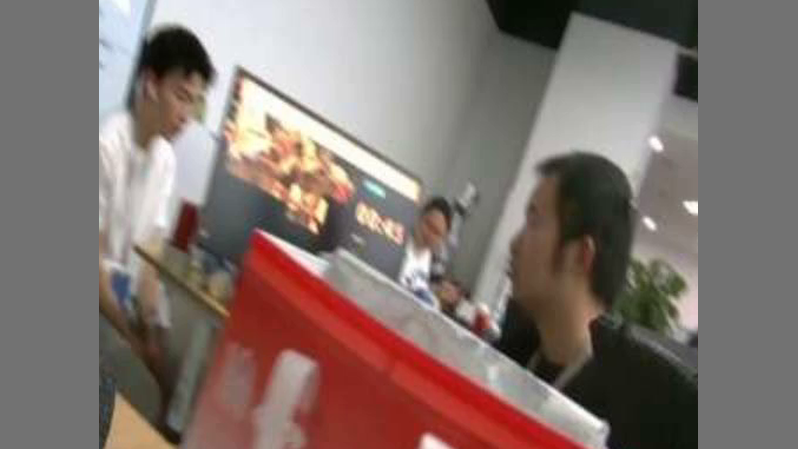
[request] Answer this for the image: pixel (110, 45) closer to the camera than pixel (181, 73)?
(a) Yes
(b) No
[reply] b
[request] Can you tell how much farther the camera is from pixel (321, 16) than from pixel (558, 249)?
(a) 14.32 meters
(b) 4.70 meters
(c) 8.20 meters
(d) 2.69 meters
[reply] d
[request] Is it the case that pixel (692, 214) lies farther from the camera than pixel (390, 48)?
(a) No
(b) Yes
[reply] b
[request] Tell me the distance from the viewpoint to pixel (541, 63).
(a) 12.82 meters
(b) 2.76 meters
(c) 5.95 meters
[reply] c
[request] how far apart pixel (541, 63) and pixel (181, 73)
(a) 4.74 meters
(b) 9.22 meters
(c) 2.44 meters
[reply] a
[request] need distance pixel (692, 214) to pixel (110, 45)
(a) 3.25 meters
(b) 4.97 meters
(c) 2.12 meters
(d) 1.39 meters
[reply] b
